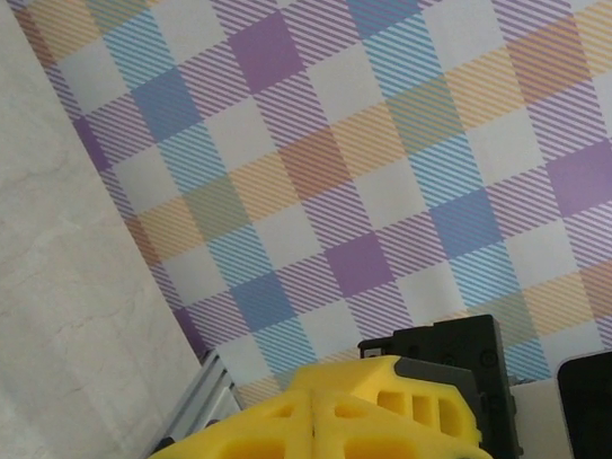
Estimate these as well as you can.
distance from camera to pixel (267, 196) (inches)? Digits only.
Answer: 27.7
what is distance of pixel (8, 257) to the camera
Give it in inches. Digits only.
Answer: 18.2
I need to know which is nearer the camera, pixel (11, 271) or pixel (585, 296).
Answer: pixel (11, 271)
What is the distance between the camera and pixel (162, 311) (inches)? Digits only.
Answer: 26.7
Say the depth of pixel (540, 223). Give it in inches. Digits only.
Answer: 25.9
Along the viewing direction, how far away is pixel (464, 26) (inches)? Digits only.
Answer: 24.0
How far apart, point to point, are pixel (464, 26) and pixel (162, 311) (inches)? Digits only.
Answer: 23.6
